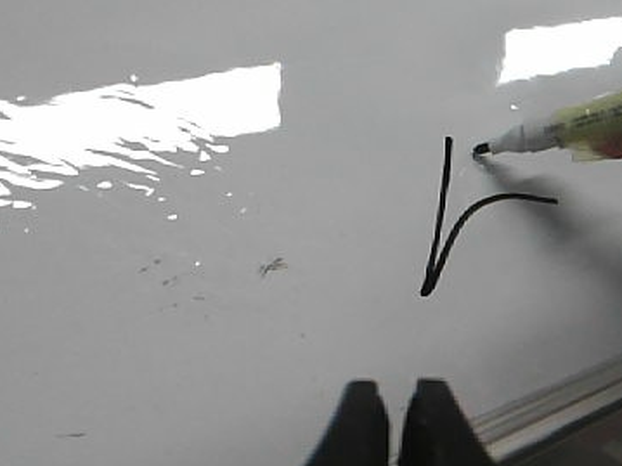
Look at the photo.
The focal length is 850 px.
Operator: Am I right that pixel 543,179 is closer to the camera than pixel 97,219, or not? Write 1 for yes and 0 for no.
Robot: 0
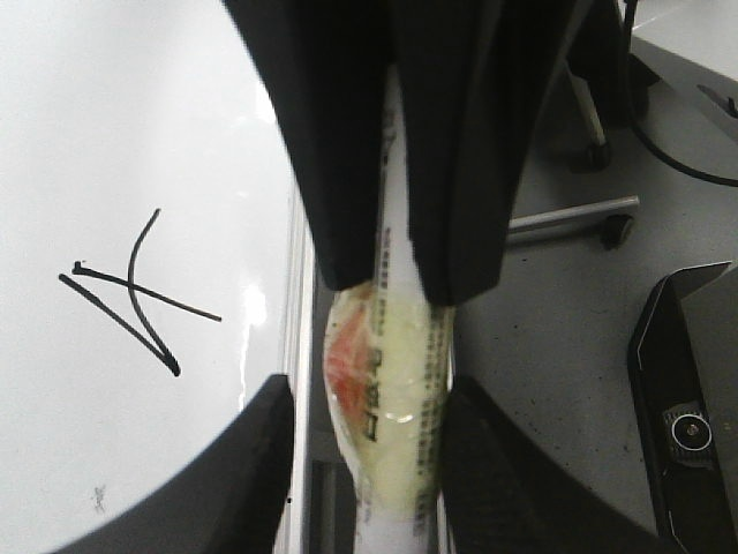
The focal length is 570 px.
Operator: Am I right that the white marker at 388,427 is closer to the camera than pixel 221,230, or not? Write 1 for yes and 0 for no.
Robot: 1
